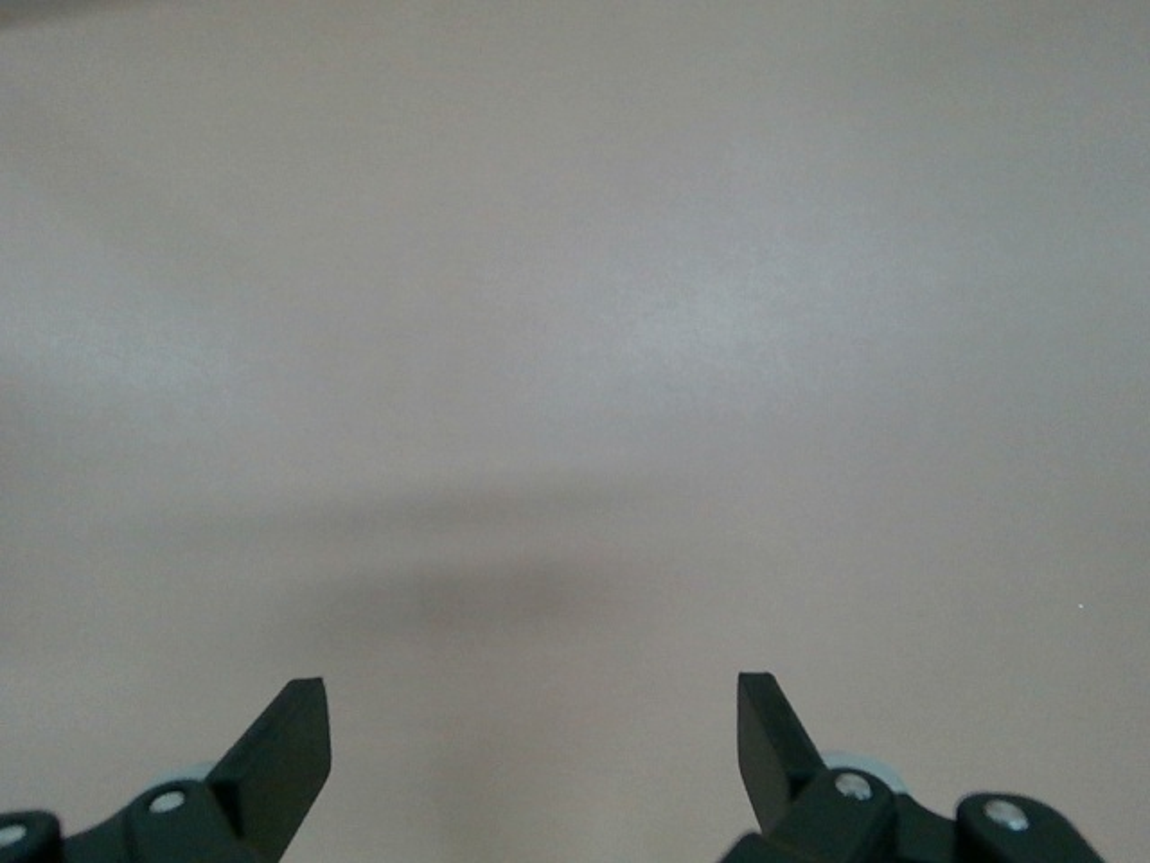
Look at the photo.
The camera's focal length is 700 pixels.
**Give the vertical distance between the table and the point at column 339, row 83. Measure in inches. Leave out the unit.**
0.0

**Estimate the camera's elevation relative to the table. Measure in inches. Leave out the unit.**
23.7

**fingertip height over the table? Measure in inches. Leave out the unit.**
17.4

